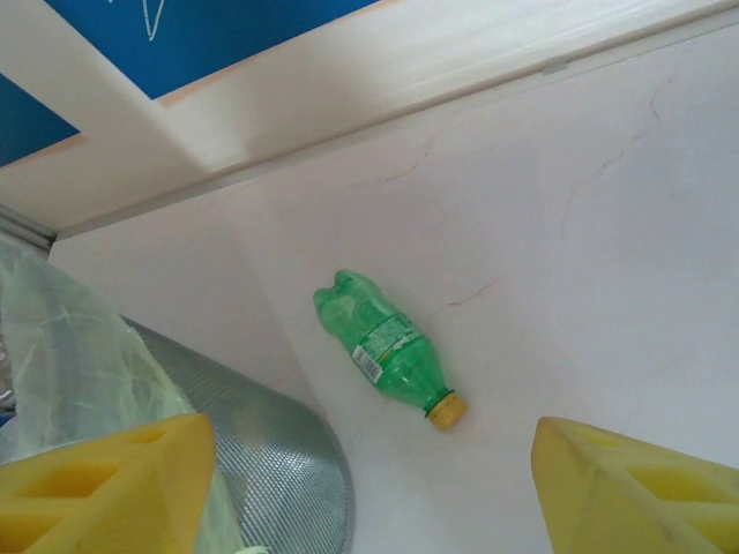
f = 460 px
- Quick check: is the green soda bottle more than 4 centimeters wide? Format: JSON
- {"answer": true}
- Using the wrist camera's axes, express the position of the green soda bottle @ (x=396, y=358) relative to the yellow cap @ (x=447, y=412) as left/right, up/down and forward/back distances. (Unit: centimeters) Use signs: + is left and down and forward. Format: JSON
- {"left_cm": 3.9, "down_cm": -4.1, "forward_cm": 0.8}
